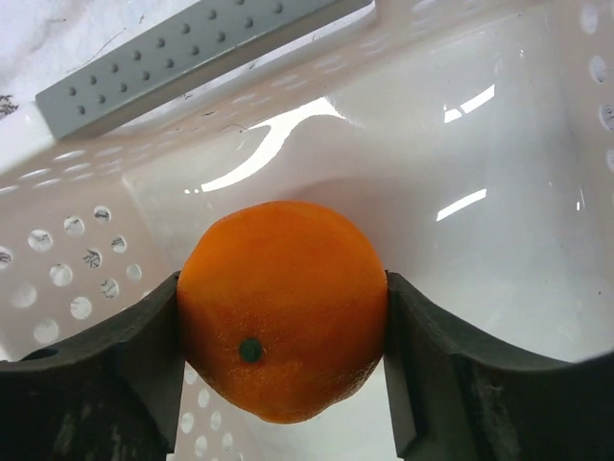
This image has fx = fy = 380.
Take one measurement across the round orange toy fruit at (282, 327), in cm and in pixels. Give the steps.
Actual span ≈ 6.2 cm
Endpoints: (282, 202), (282, 423)
Span in pixels = 423 - 202 = 221 px
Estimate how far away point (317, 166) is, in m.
0.160
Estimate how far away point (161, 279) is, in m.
0.191
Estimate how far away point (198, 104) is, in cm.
10.7
